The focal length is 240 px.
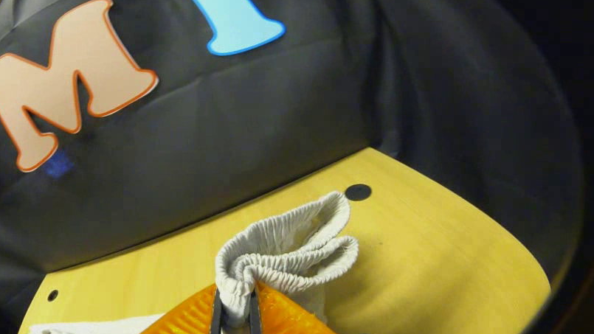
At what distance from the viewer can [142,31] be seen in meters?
0.31

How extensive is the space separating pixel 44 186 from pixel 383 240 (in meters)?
0.70

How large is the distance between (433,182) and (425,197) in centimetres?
5.6

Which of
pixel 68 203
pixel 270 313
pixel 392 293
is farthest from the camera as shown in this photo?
pixel 68 203

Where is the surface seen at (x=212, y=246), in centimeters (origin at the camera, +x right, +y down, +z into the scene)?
(-16.7, 18.5, 43.3)

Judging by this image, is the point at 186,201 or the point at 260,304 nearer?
the point at 260,304

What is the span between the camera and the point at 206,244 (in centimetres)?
44.6

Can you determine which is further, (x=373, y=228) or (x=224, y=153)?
(x=224, y=153)

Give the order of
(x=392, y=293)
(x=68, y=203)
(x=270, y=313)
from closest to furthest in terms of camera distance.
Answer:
(x=270, y=313) → (x=392, y=293) → (x=68, y=203)

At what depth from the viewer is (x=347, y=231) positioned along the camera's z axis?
0.40 meters

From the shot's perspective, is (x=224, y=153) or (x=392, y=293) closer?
(x=392, y=293)

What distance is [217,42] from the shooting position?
0.40 metres

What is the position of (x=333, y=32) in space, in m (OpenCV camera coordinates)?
(0.121, -0.384, 0.510)

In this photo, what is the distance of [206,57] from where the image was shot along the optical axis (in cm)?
40.2

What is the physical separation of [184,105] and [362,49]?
489 mm

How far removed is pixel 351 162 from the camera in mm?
616

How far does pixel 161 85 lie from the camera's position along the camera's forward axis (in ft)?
1.25

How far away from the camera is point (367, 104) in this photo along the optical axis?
0.61 metres

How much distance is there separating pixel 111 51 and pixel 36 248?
0.63 meters

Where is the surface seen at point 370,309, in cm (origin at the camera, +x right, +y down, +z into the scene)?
(11.2, 20.1, 24.9)

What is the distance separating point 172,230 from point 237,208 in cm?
18.0

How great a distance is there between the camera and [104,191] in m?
0.39

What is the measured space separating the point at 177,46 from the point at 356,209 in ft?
1.63
